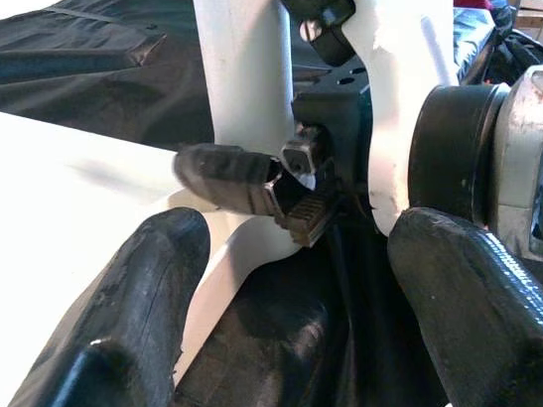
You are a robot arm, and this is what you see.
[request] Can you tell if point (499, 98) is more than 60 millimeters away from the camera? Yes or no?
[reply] Yes.
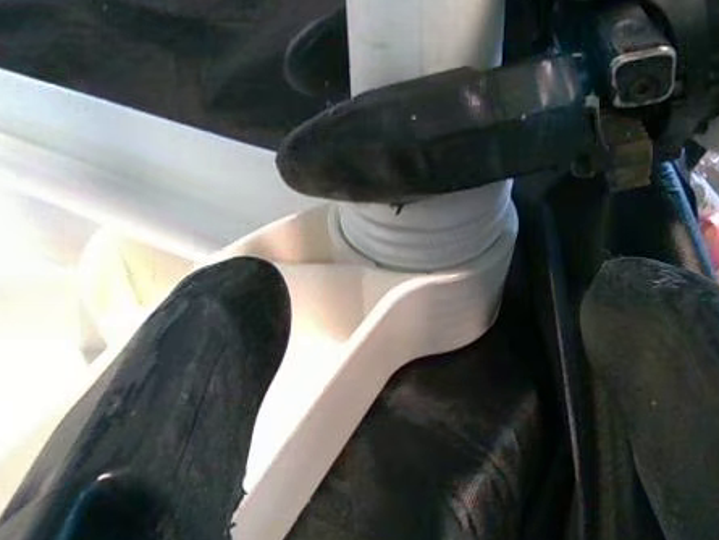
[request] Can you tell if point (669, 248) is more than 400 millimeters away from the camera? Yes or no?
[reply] No.
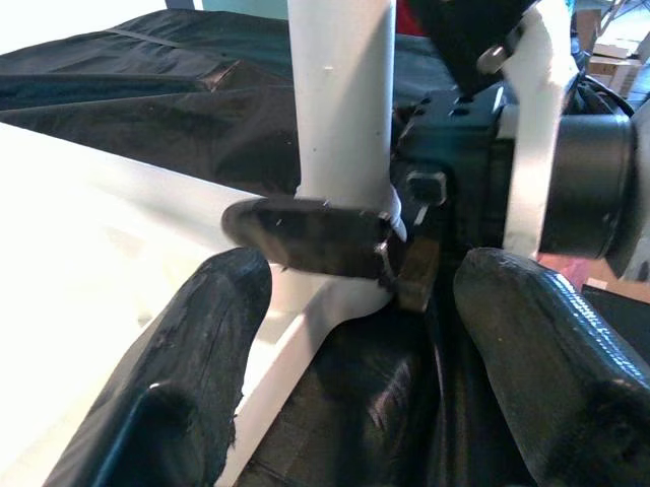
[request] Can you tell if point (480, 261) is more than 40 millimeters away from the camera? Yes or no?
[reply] Yes.
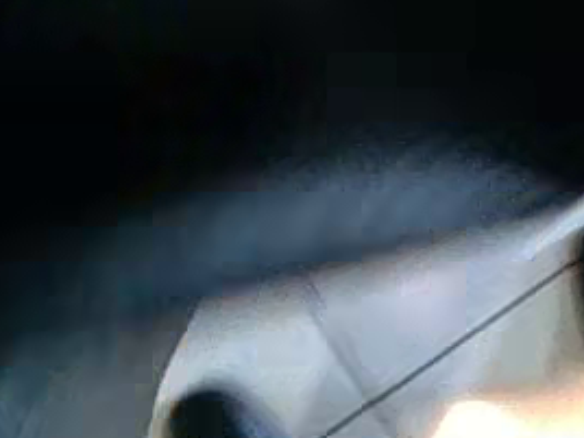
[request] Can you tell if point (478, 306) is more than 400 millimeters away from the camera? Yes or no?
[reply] Yes.
